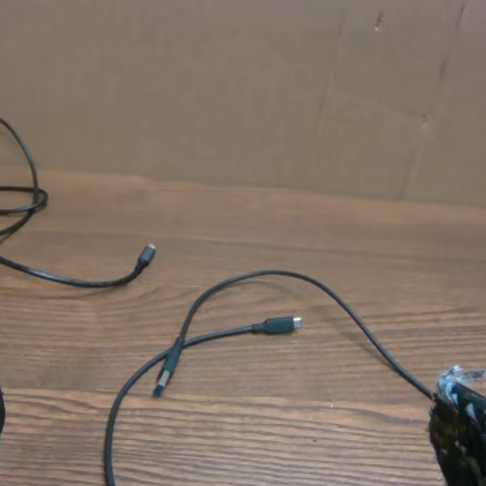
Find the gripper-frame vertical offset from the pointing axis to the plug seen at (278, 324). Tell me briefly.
Go 14.5 centimetres down.
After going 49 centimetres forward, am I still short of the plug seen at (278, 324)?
no
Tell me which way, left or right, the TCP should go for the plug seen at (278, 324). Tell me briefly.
The plug seen at (278, 324)? right.
